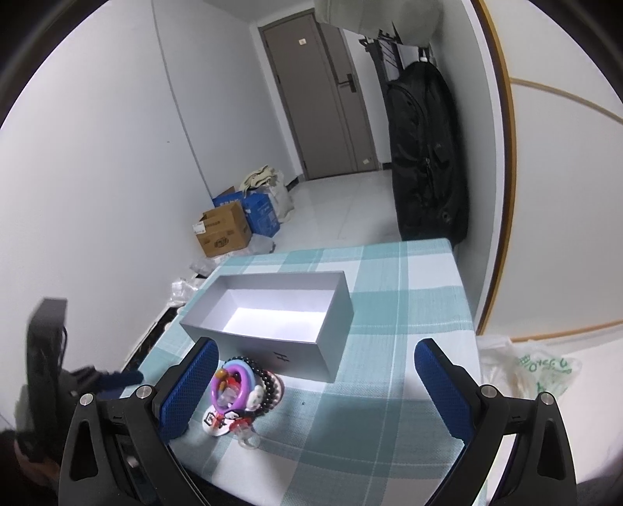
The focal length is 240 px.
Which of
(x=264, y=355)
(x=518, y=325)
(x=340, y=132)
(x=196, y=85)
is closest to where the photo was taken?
(x=264, y=355)

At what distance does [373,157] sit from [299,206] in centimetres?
102.5

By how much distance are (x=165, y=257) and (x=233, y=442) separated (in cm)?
116.0

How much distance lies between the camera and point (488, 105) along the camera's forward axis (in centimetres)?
20.8

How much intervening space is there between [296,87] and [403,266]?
2.514 metres

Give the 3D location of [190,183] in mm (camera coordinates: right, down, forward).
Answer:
(-744, -510, 1203)

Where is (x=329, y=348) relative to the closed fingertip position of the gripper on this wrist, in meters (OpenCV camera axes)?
(0.009, 0.032, 0.073)

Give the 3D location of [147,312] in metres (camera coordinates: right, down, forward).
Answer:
(-0.830, 0.208, 0.942)

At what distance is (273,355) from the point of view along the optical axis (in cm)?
20.9

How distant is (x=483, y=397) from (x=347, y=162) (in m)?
2.621

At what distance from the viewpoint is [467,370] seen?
0.568ft

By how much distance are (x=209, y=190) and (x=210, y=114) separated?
0.578m

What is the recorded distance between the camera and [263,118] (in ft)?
6.263

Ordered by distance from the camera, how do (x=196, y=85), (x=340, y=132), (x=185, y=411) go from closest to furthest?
1. (x=185, y=411)
2. (x=196, y=85)
3. (x=340, y=132)

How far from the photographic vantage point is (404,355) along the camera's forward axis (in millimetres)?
212

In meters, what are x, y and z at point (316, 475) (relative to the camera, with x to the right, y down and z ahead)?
(-0.001, 0.161, 0.137)

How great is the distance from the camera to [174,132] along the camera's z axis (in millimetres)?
1031

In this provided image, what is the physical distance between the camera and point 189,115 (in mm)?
1110

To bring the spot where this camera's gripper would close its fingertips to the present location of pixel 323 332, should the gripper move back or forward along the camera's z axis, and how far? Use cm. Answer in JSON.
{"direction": "forward", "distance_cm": 6.1}

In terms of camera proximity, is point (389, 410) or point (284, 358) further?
point (284, 358)

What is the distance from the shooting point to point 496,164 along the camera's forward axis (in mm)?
248

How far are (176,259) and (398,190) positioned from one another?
1.136 m

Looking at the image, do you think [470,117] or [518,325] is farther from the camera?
[518,325]

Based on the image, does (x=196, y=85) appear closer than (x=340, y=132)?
Yes

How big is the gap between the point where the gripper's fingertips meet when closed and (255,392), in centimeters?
10.5

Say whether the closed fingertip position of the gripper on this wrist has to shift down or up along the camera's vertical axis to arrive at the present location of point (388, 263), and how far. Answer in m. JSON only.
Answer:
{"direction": "up", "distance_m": 0.046}

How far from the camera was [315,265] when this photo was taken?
0.393 meters
